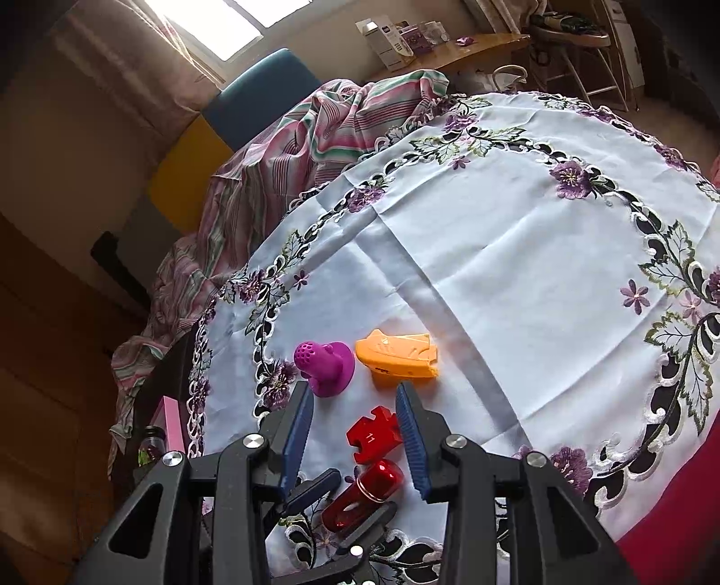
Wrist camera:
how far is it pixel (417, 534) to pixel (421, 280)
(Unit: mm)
Roughly 218 millimeters.

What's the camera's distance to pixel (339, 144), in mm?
Roughly 435 millimeters.

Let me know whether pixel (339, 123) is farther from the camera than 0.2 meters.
Yes.

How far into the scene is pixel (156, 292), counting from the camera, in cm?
Roughly 92.4 centimeters.

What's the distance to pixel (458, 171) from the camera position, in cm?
Roughly 29.7 centimeters.

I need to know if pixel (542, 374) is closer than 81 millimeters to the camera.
No.

